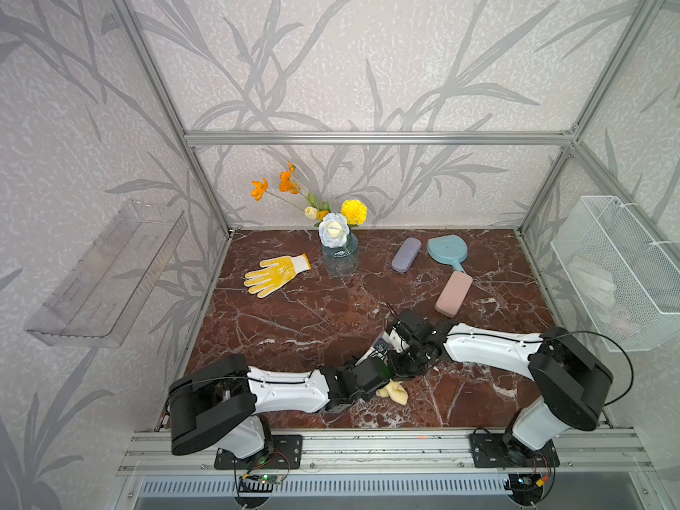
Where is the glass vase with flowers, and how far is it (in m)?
(338, 240), 0.780 m
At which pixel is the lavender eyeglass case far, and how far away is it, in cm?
(408, 250), 112.3 cm
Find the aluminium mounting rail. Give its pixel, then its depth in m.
(325, 451), 0.765 m
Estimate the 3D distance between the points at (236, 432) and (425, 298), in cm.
67.5
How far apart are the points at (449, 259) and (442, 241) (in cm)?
9.1
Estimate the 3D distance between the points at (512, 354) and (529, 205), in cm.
86.3
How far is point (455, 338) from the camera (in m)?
0.607
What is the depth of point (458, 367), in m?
0.890
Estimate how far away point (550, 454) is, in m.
0.740
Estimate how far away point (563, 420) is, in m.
0.482
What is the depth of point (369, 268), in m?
1.111
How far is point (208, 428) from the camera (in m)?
0.418
